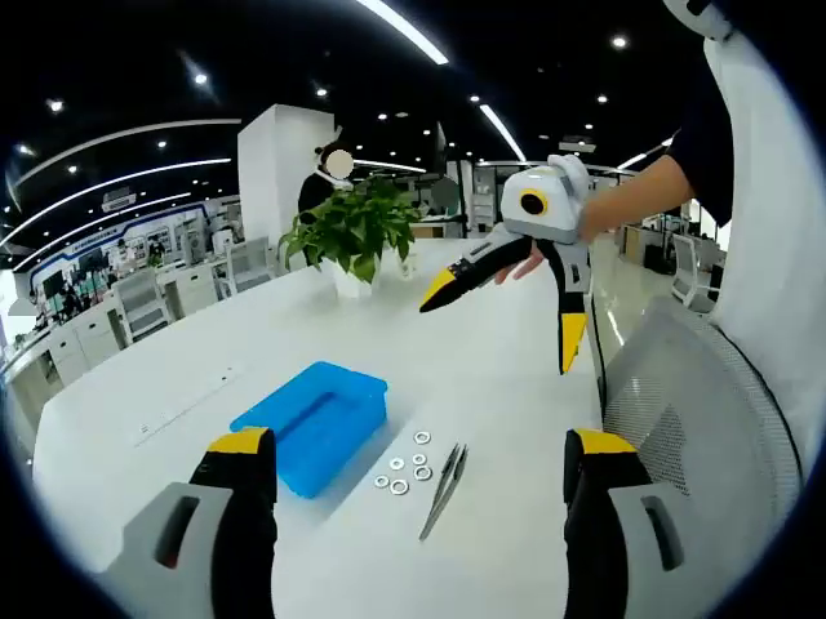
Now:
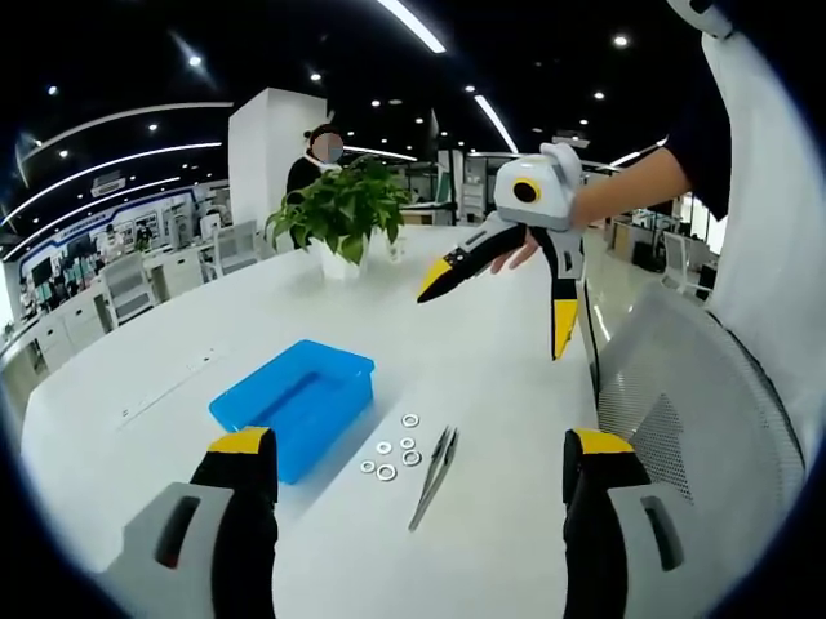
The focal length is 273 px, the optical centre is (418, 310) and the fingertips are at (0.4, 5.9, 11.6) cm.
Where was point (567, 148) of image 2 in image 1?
[574, 160]
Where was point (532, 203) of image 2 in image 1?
[539, 215]
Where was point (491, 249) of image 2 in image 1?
[496, 260]
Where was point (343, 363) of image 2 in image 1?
[358, 383]
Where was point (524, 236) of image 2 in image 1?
[530, 248]
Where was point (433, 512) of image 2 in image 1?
[443, 523]
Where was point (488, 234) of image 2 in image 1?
[493, 245]
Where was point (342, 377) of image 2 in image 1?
[357, 397]
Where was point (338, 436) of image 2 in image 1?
[353, 453]
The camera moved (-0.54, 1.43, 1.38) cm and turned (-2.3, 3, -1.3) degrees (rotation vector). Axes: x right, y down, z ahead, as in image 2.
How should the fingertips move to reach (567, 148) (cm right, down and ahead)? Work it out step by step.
Same point in image 1: (574, 160)
Lens distortion: too large to triangulate
Depth by eye ≈ 19.7 cm
Right of the camera ≈ 14.1 cm
Down from the camera ≈ -15.3 cm
Offset = (right, down, depth) − fingertips = (14.1, -15.3, 19.7) − (0.4, 5.9, 11.6) = (13.7, -21.2, 8.1) cm
Would closing now pinch that exact spot? no
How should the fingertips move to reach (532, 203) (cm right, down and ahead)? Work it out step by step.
Same point in image 1: (539, 215)
Lens distortion: too large to triangulate
Depth by eye ≈ 22.1 cm
Right of the camera ≈ 10.4 cm
Down from the camera ≈ -9.8 cm
Offset = (right, down, depth) − fingertips = (10.4, -9.8, 22.1) − (0.4, 5.9, 11.6) = (10.0, -15.7, 10.5) cm
Would closing now pinch that exact spot? no
